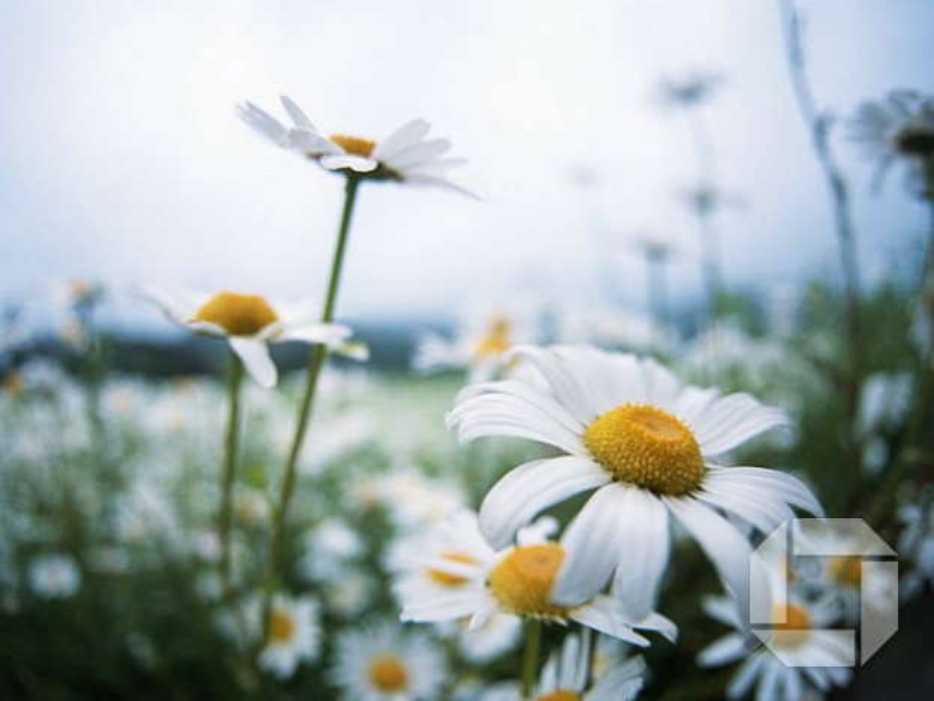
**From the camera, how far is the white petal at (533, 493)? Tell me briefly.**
11.3 centimeters from the camera.

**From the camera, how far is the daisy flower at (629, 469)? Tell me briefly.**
12.4 centimeters from the camera.

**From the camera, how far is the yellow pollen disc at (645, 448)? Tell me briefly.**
12.3 centimeters from the camera.

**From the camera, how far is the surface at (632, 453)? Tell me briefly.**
12.4 centimeters from the camera.

